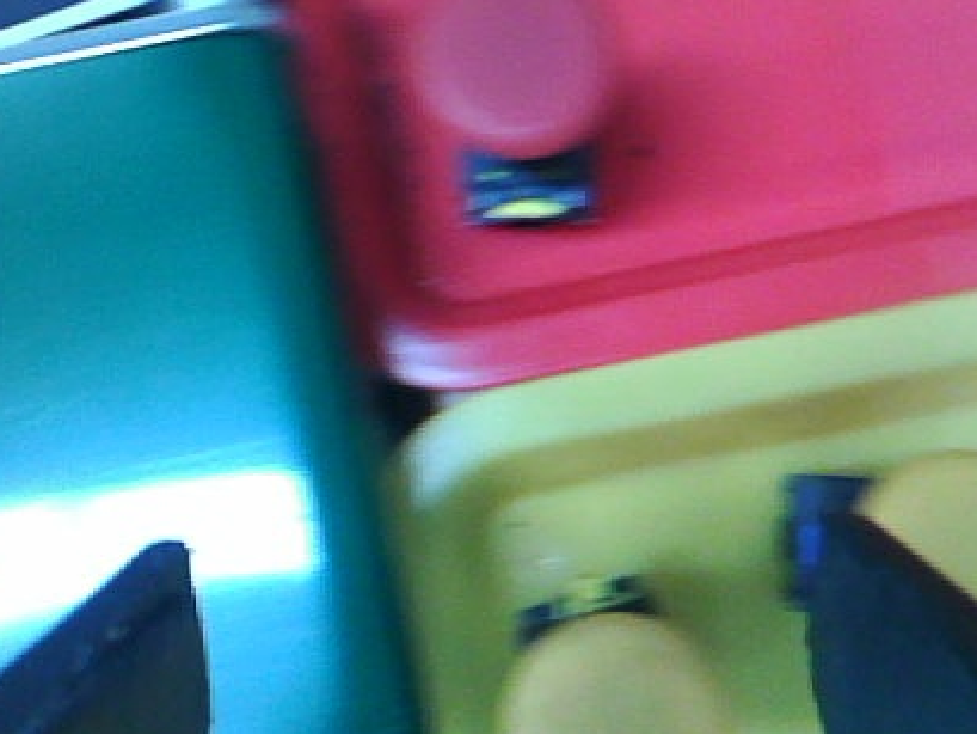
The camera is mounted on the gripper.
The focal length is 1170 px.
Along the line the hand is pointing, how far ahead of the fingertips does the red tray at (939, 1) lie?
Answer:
21.0 centimetres.
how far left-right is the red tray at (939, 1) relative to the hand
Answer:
11.3 centimetres right.
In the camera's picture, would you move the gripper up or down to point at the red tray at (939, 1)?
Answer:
Up.
